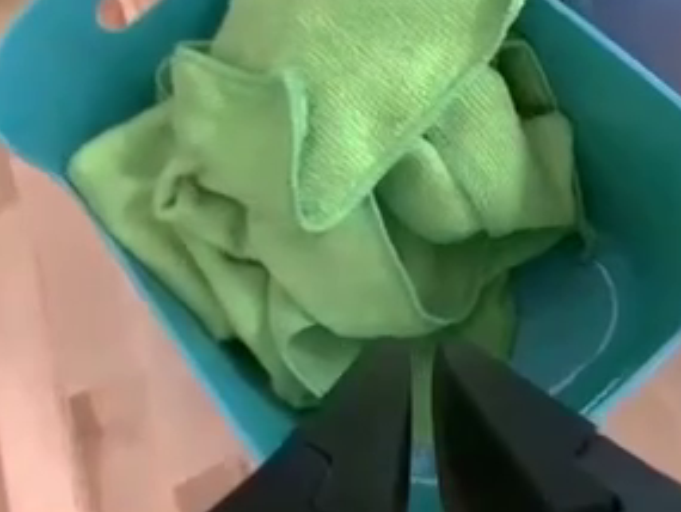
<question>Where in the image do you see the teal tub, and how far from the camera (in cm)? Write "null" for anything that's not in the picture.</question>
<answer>[53, 32], 34.1 cm</answer>
